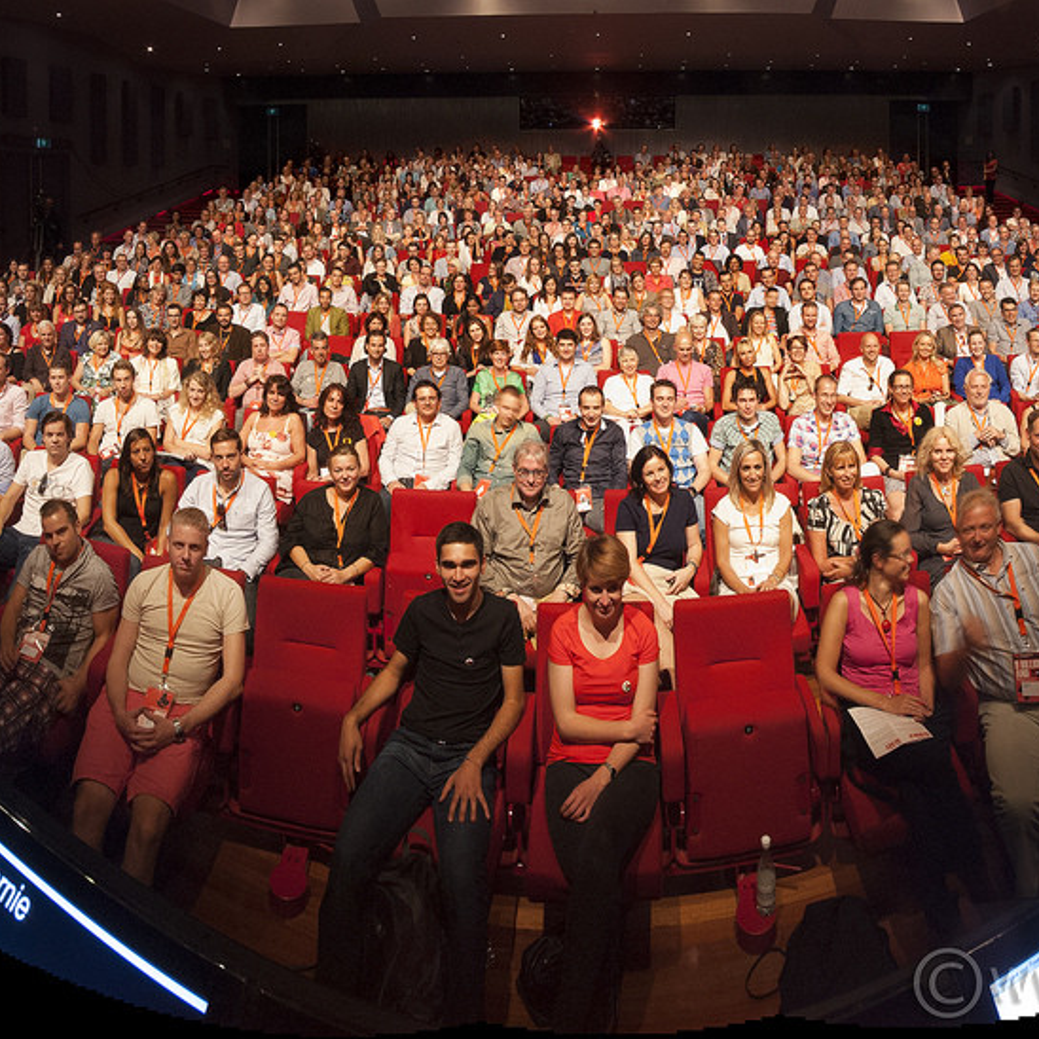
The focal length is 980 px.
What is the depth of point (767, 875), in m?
2.842
